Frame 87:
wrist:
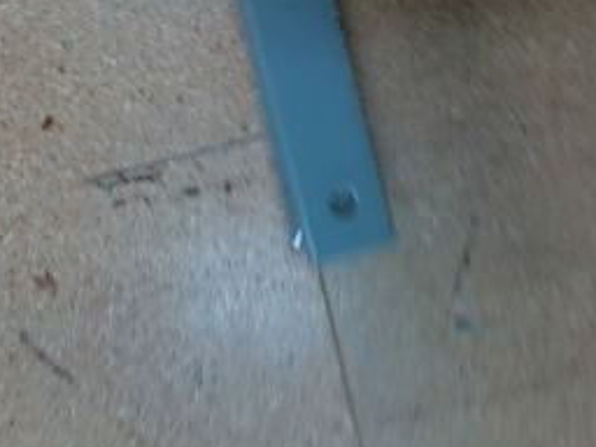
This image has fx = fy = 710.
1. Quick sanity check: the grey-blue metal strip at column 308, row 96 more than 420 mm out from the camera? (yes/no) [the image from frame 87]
no
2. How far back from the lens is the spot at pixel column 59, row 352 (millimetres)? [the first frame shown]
248
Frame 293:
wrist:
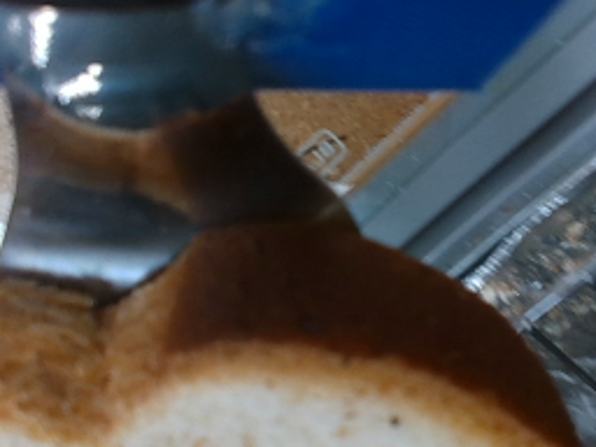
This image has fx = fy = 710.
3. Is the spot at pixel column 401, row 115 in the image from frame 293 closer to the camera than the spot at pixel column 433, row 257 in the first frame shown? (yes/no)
no
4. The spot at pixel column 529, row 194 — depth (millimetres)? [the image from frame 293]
207
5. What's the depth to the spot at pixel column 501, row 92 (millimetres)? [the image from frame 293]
211
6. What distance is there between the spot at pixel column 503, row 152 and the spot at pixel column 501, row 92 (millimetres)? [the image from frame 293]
18
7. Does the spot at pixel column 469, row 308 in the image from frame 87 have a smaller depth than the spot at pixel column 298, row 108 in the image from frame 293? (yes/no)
yes
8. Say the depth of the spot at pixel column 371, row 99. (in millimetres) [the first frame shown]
241
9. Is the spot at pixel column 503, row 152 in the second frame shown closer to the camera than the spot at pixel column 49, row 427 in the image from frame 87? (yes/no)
yes
